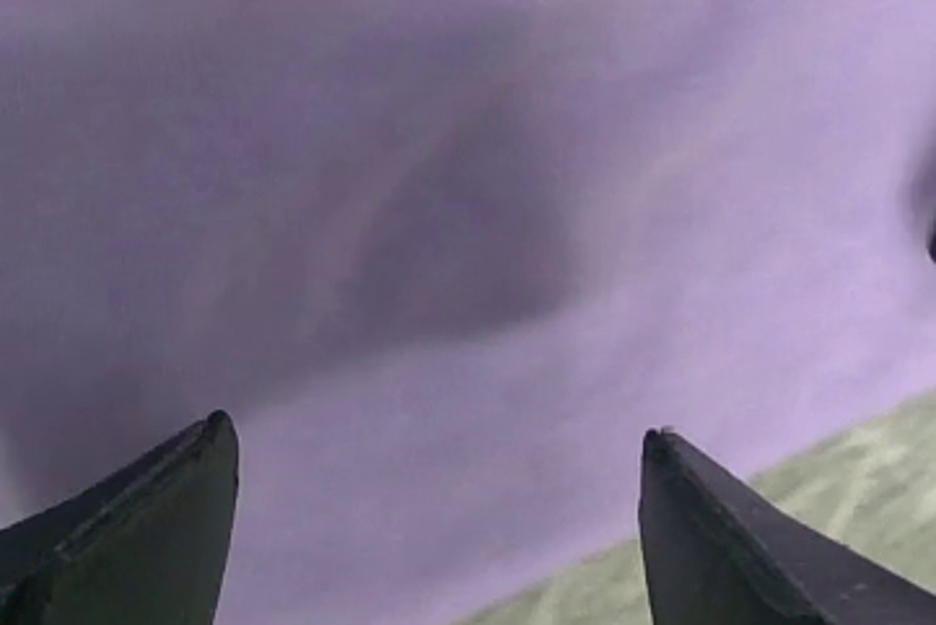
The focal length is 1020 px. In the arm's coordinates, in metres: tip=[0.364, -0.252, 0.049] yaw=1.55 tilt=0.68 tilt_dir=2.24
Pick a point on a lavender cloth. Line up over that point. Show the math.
Lavender cloth: pixel (460, 89)
Going straight down, the gripper lands at: (340, 356)
Offset right in the picture ≈ 0.022 m
Offset up in the picture ≈ 0.043 m
Picture right, in the arm's axes = (cos(yaw), sin(yaw)) = (cos(1.55), sin(1.55)) = (0.021, 1.000)
Picture up, in the arm's axes = (-sin(yaw), cos(yaw)) = (-1.000, 0.021)
Move = offset right · picture right + offset up · picture up = 0.022 · (0.021, 1.000) + 0.043 · (-1.000, 0.021) = (-0.043, 0.023) m
Target = tip + move = (0.364, -0.252) + (-0.043, 0.023) = (0.321, -0.229) m
Length of the move = √((-0.043)² + 0.023²) = 0.049 m
Lined up already (within 0.02 m)? 0.049 ≥ 0.02, so no
